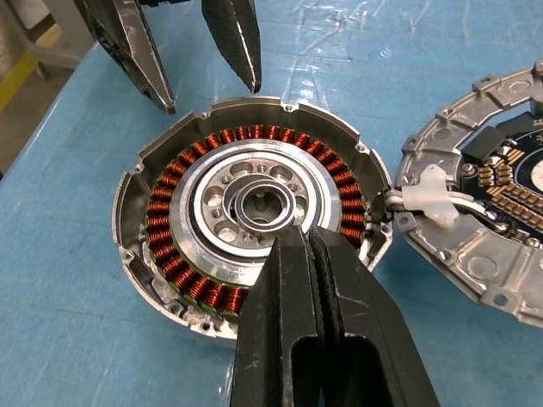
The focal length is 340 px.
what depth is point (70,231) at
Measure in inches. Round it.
Somewhere near 6 inches.

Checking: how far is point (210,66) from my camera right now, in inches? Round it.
About 8 inches.

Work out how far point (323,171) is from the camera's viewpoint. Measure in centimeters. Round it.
13 centimeters.

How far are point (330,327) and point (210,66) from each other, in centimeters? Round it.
roughly 19 centimeters

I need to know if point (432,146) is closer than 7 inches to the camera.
Yes.

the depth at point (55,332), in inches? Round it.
Approximately 5 inches.

